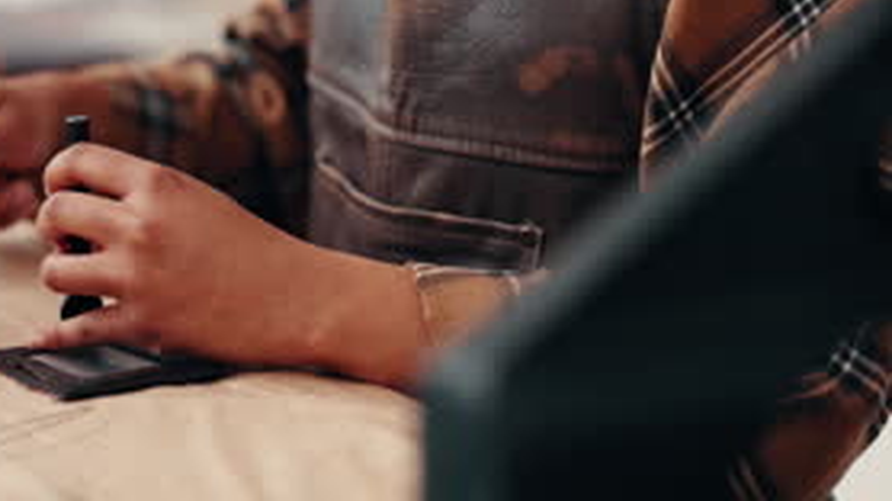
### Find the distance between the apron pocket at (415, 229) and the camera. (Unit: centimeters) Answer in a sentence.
The estimated depth of the apron pocket at (415, 229) from the camera is 125 cm.

